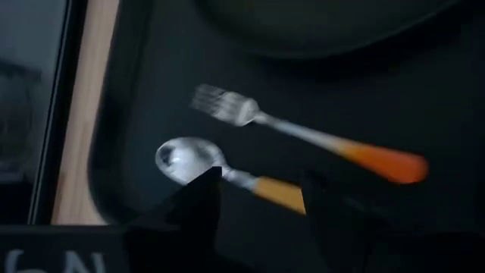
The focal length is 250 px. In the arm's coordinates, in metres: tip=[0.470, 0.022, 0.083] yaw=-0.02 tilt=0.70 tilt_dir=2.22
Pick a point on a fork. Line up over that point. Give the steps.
Fork: at (304, 136)
Where the gripper would land: (308, 182)
Error right in the picture ≈ -0.001 m
Error up in the picture ≈ 0.033 m
Picture right, in the arm's axes = (cos(yaw), sin(yaw)) = (cos(-0.02), sin(-0.02)) = (1.000, -0.020)
Picture up, in the arm's axes = (-sin(yaw), cos(yaw)) = (0.020, 1.000)
Move = error right × picture right + error up × picture up = -0.001 × (1.000, -0.020) + 0.033 × (0.020, 1.000) = (0.000, 0.033) m
Target = tip + move = (0.470, 0.022) + (0.000, 0.033) = (0.470, 0.055) m
Length of the move = √(0.000² + 0.033²) = 0.033 m
Lined up already (within 0.02 m)? 0.033 ≥ 0.02, so no
